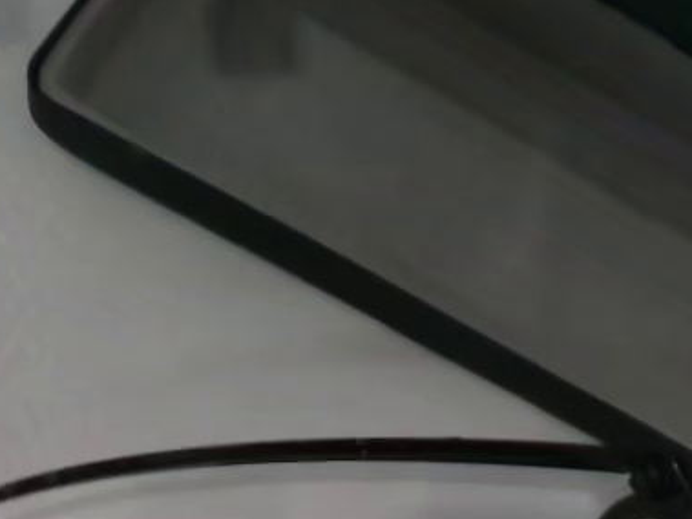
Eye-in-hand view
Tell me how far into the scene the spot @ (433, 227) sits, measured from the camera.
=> About 25.3cm
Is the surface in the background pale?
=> Yes, the background surface is a pale grey or white.
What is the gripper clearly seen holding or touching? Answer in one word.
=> Nothing
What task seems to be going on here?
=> The camera seems to be moving in close to a dark-framed object on a pale surface, though the exact task isn't clear.
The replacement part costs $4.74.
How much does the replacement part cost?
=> The replacement part costs $4.74.
